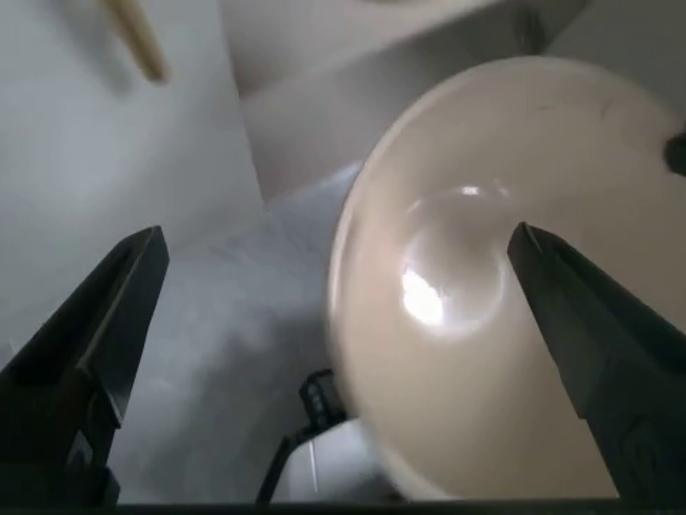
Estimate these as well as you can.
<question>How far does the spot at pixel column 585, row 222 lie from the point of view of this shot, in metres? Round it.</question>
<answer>0.19 metres</answer>
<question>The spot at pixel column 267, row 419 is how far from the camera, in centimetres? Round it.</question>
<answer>70 centimetres</answer>
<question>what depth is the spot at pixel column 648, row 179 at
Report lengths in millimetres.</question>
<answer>172 millimetres</answer>
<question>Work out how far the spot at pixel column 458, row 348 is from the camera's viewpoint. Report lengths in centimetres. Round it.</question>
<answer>20 centimetres</answer>
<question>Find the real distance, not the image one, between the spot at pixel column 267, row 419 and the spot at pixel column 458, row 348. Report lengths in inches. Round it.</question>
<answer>23 inches</answer>
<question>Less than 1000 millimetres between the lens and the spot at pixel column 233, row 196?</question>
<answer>Yes</answer>
